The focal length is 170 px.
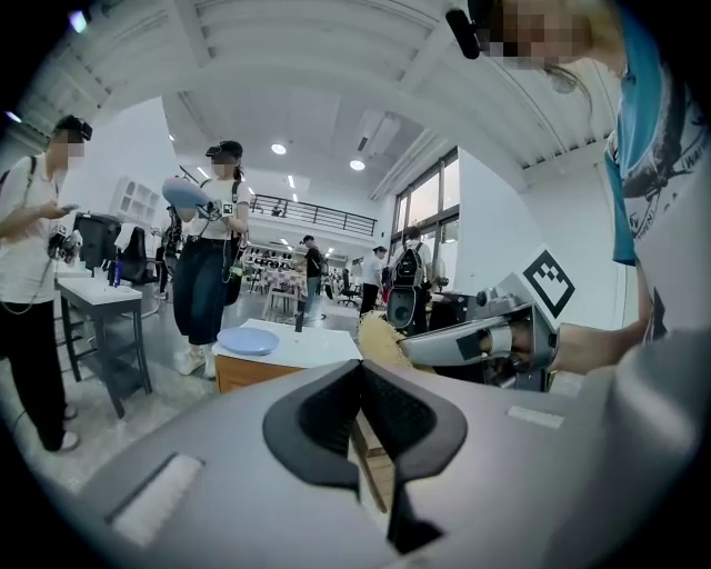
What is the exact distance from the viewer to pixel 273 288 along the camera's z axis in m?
2.309

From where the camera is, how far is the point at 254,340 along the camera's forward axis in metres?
0.621

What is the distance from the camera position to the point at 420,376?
0.255 ft

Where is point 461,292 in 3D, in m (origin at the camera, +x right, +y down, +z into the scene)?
(1.674, 0.214, 2.440)

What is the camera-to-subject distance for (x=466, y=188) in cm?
248.0

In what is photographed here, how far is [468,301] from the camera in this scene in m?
1.557

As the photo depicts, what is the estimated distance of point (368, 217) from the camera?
21.527 ft

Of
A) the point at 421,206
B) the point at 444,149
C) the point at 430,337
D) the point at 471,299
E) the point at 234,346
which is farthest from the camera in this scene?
the point at 421,206

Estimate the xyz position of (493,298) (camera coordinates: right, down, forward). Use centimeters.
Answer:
(15.2, 2.1, 15.6)

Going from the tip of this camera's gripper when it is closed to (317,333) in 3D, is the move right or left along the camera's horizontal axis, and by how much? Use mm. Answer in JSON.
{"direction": "left", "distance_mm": 231}

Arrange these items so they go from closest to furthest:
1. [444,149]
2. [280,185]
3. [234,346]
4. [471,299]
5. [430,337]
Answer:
[430,337] → [234,346] → [471,299] → [444,149] → [280,185]

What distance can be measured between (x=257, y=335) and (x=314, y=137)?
20.033ft

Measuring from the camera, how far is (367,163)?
5268mm

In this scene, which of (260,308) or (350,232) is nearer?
(260,308)

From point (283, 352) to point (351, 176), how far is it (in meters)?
6.675

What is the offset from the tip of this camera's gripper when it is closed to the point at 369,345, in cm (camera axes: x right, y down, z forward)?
(0.4, 1.0, 4.6)

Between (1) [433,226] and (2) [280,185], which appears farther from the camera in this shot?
(2) [280,185]

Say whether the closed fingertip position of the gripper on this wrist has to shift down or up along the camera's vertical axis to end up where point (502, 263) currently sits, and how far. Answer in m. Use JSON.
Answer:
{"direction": "up", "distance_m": 0.261}

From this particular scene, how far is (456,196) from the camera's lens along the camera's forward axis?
313.0 cm

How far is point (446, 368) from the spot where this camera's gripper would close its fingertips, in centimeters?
9.7

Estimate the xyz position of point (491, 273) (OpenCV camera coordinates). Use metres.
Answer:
(1.868, -0.078, 1.971)

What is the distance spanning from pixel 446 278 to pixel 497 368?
2.926 metres

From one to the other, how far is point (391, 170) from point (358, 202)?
192.4 centimetres

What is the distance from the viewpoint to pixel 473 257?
229.5 cm

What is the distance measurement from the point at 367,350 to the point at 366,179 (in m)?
6.986

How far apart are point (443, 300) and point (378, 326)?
2.019 metres

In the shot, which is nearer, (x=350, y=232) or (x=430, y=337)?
(x=430, y=337)
